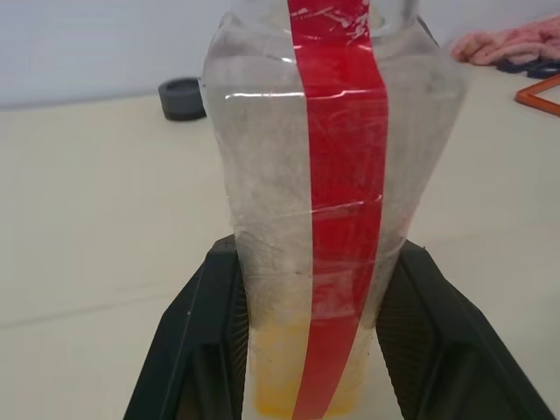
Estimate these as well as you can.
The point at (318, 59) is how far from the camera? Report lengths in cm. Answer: 6.1 cm
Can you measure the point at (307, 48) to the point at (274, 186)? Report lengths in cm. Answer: 2.5 cm
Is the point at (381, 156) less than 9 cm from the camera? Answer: yep
